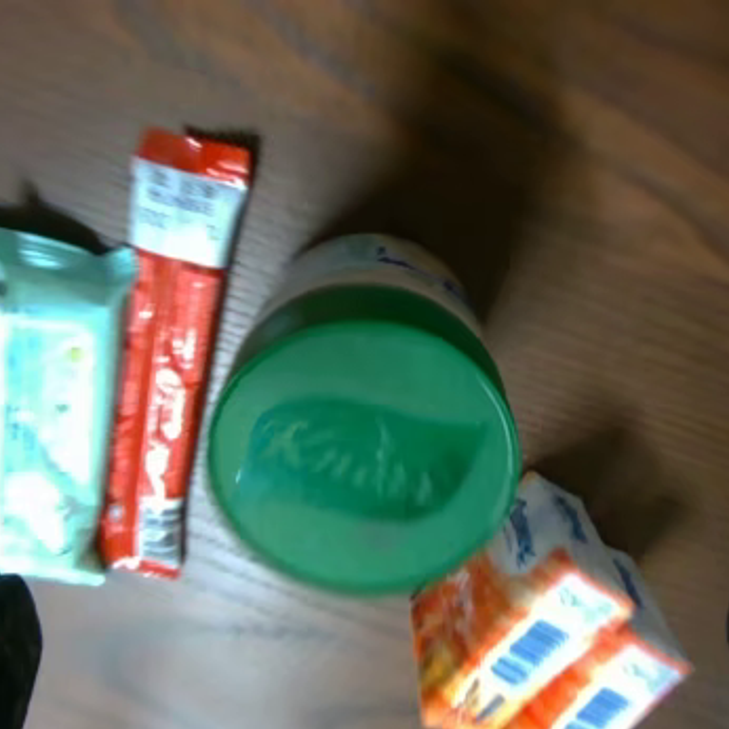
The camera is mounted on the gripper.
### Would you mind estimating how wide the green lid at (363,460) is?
6.4 centimetres.

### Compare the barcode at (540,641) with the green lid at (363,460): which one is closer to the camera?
The green lid.

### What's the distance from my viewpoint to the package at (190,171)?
19.3 centimetres.

